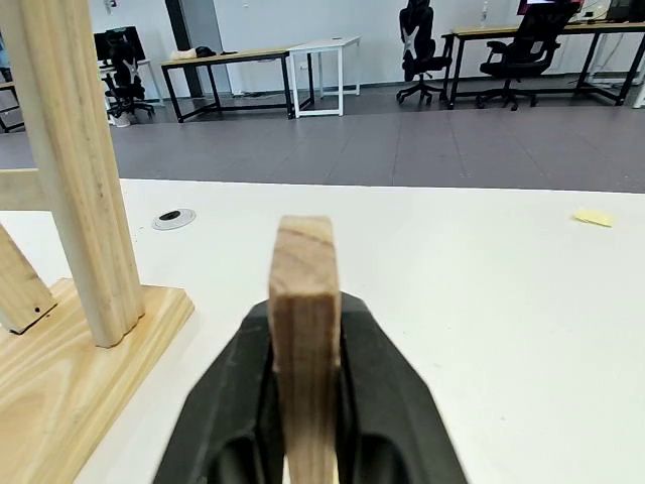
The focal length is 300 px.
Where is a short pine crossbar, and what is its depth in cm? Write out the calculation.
Position in the image: (301, 304)
Edges: (272, 349), (340, 349)
Span in pixels = 340 − 272 = 68 px
Physical span ≈ 1.4 cm
Depth = focal length × physical span / span in pixels = 300 × 1.4 / 68 = 6.2 cm
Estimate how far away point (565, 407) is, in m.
0.185
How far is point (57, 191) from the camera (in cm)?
16.6
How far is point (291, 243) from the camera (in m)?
0.071
